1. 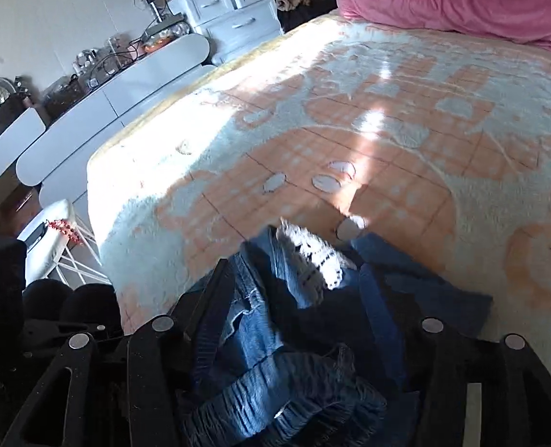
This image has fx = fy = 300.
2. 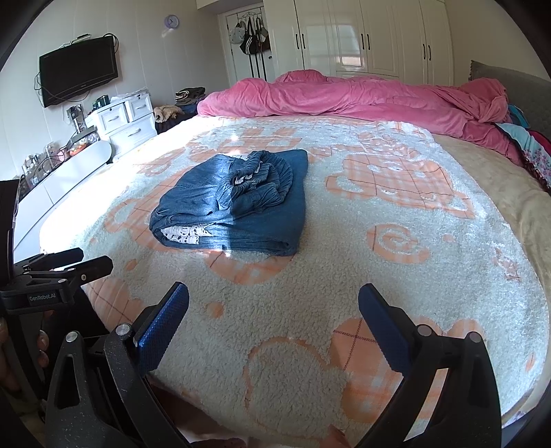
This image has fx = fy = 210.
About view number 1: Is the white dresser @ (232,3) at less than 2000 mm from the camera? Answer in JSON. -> {"result": true}
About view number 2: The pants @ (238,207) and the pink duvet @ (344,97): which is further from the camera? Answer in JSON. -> {"result": "pink duvet"}
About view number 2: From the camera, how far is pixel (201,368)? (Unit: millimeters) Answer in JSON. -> {"result_mm": 133}
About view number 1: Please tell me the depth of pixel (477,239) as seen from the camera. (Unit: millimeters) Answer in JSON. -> {"result_mm": 199}
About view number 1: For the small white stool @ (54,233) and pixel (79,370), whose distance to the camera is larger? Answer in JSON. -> {"result": "small white stool @ (54,233)"}
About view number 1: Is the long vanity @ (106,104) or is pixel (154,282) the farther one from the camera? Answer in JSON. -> {"result": "long vanity @ (106,104)"}
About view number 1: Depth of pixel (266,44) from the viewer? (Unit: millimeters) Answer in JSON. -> {"result_mm": 790}
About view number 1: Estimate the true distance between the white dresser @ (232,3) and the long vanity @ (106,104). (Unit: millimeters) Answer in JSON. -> {"result_mm": 883}
